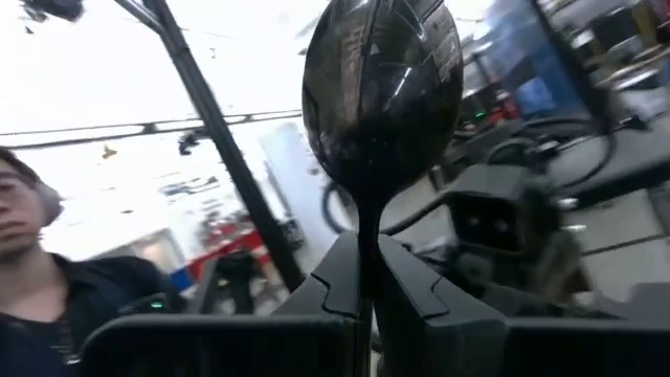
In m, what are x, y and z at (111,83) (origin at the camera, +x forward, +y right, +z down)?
(3.350, -2.226, -1.063)

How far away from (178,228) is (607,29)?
549.9 centimetres

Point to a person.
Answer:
[42, 273]

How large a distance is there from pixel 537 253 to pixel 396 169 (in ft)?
0.550

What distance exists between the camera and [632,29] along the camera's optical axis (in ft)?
12.776

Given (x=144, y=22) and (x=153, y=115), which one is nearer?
(x=144, y=22)

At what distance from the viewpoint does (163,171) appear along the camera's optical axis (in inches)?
145.38

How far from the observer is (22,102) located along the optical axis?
113.58 inches

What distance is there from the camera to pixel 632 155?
834mm

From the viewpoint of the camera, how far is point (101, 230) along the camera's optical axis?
3.364 m

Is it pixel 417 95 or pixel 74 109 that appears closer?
pixel 417 95

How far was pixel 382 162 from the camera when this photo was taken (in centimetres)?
9.1

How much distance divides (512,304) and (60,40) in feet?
13.430

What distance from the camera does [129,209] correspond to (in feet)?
11.479

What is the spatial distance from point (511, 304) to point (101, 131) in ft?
13.072

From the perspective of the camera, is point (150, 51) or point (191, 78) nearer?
point (191, 78)

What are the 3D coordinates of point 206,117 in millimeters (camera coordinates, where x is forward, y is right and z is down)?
(613, -232, -131)

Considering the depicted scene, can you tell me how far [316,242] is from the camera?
4599 millimetres
